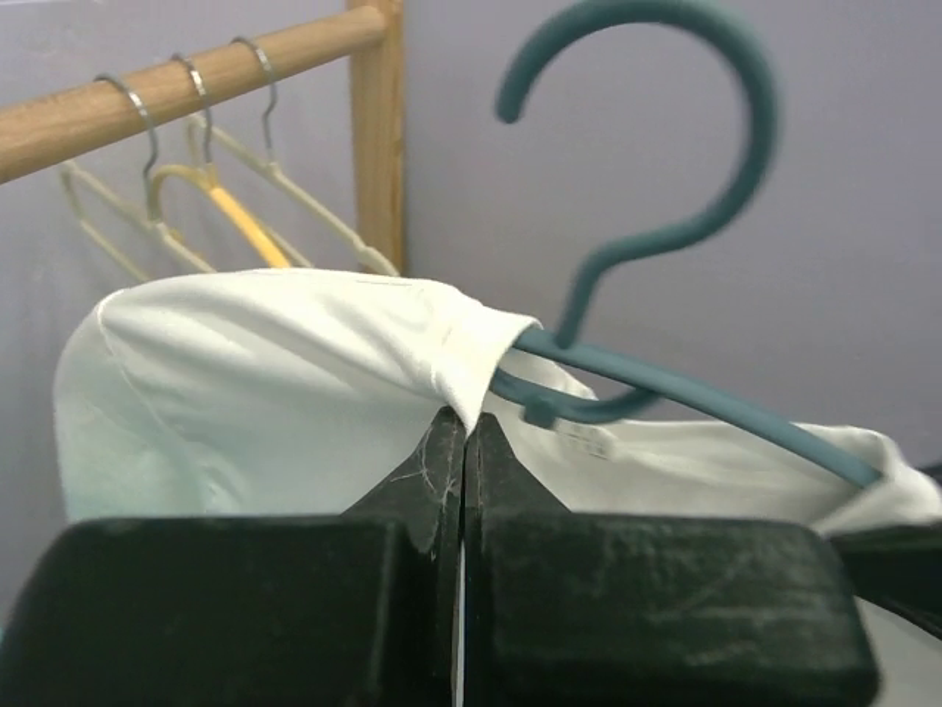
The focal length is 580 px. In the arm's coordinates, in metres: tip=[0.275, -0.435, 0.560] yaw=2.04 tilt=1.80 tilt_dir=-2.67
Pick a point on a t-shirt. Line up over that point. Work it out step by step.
T-shirt: at (259, 391)
Spot straight below the gripper: (462, 421)
Offset right in the picture ≈ -0.060 m
Offset up in the picture ≈ 0.019 m
Picture right, in the arm's axes = (cos(yaw), sin(yaw)) = (cos(2.04), sin(2.04)) = (-0.452, 0.892)
Picture up, in the arm's axes = (-sin(yaw), cos(yaw)) = (-0.892, -0.452)
Move = offset right × picture right + offset up × picture up = -0.060 × (-0.452, 0.892) + 0.019 × (-0.892, -0.452) = (0.010, -0.062) m
New position = tip + move = (0.275, -0.435) + (0.010, -0.062) = (0.285, -0.497) m
Length of the move = √(0.010² + (-0.062)²) = 0.063 m
Lined up before the move (within 0.02 m)? 0.063 ≥ 0.02, so no
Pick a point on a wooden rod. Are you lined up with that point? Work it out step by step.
Wooden rod: at (53, 128)
Spot straight below the gripper: (462, 421)
Offset right in the picture ≈ -0.189 m
Offset up in the picture ≈ 0.160 m
Picture right, in the arm's axes = (cos(yaw), sin(yaw)) = (cos(2.04), sin(2.04)) = (-0.452, 0.892)
Picture up, in the arm's axes = (-sin(yaw), cos(yaw)) = (-0.892, -0.452)
Move = offset right × picture right + offset up × picture up = -0.189 × (-0.452, 0.892) + 0.160 × (-0.892, -0.452) = (-0.057, -0.241) m
New position = tip + move = (0.275, -0.435) + (-0.057, -0.241) = (0.218, -0.676) m
Length of the move = √((-0.057)² + (-0.241)²) = 0.248 m
Lined up (within 0.02 m)? 0.248 ≥ 0.02, so no
